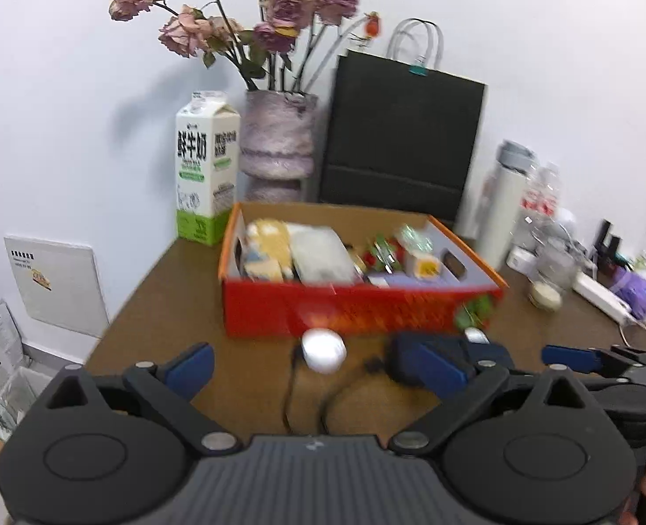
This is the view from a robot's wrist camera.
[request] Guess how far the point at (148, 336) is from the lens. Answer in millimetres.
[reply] 304 mm
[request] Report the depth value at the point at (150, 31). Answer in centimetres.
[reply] 48.6 cm
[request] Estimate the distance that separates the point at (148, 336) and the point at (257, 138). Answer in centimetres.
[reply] 34.8 cm
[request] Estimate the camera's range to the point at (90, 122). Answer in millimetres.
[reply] 569 mm
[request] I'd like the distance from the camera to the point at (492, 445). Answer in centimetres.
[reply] 5.3 cm
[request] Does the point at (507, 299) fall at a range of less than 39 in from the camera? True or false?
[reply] true
